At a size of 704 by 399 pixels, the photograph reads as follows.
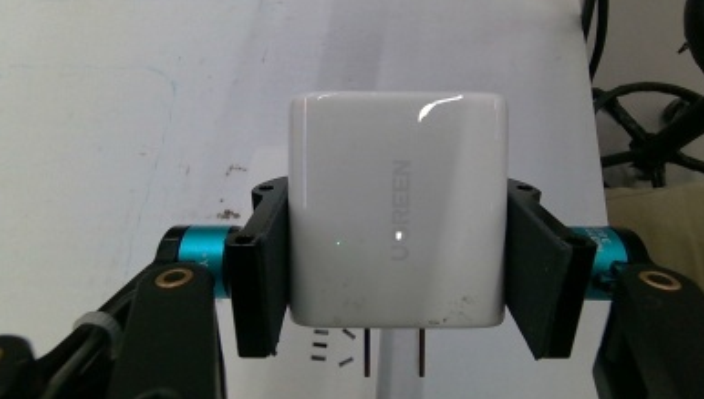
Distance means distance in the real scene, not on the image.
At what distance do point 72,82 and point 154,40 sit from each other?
7.2 cm

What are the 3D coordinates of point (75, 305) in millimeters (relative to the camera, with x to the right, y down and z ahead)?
(-175, 67, 250)

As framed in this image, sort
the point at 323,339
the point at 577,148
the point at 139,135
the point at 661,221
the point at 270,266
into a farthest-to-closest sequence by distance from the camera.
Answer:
1. the point at 661,221
2. the point at 139,135
3. the point at 577,148
4. the point at 323,339
5. the point at 270,266

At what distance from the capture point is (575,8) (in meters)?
0.297

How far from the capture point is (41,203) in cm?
27.8

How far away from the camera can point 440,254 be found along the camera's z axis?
74mm

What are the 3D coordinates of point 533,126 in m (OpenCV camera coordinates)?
(0.122, -0.049, 0.265)

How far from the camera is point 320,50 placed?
0.993 ft

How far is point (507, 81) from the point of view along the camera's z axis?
0.279m

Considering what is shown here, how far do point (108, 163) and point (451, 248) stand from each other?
28.8 cm

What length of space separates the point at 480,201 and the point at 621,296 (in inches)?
1.04

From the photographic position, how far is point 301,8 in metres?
0.319

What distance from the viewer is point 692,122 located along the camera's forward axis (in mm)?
702

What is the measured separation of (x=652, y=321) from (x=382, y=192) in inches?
1.74

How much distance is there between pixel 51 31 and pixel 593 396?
1.547 feet

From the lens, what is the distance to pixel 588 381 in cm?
21.0

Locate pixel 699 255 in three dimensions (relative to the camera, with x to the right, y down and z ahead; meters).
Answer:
(0.290, 0.047, 0.324)

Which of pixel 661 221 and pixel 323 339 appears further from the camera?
pixel 661 221

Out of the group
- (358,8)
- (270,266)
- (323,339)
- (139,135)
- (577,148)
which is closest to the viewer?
(270,266)

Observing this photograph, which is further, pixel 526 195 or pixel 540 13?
pixel 540 13

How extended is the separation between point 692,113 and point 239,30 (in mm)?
798

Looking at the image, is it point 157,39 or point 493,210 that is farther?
point 157,39

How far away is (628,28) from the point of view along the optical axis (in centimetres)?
106.1
